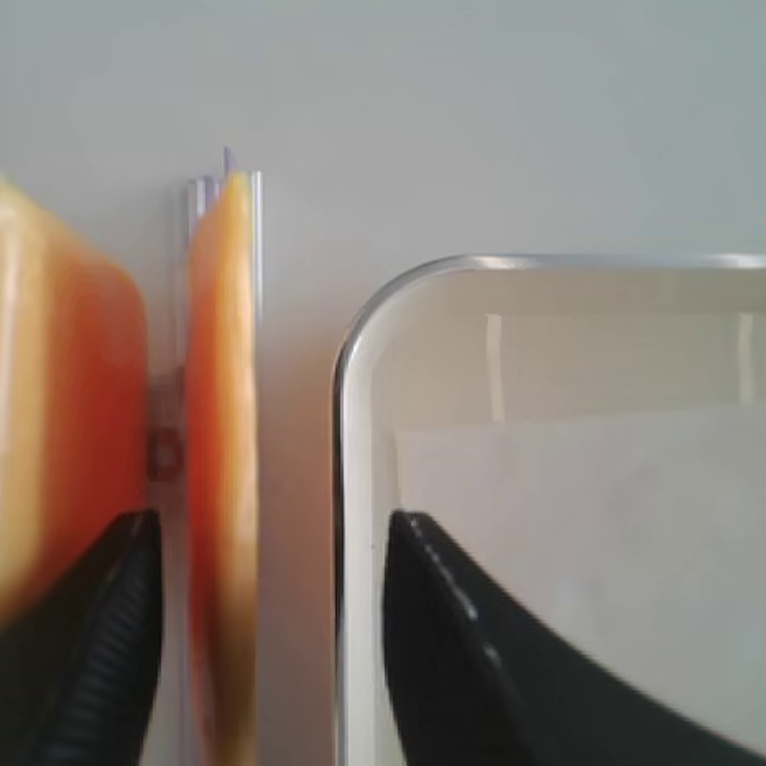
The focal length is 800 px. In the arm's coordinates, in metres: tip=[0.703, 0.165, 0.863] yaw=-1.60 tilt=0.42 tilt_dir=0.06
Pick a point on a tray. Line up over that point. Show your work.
Tray: pixel (350, 492)
Spot straight below the gripper: (273, 543)
Offset right in the image ~ 0.017 m
Offset up in the image ~ -0.001 m
Image right, in the arm's axes = (cos(yaw), sin(yaw)) = (cos(-1.60), sin(-1.60)) = (-0.029, -1.000)
Image up, in the arm's axes = (-sin(yaw), cos(yaw)) = (1.000, -0.029)
Move = offset right * image right + offset up * image up = 0.017 * (-0.029, -1.000) + (-0.001) * (1.000, -0.029) = (-0.001, -0.017) m
Goal = tip + move = (0.703, 0.165) + (-0.001, -0.017) = (0.702, 0.148) m
Length of the move = sqrt((-0.001)**2 + (-0.017)**2) = 0.017 m
Lined up before the move (within 0.02 m)? 0.017 < 0.02, so yes
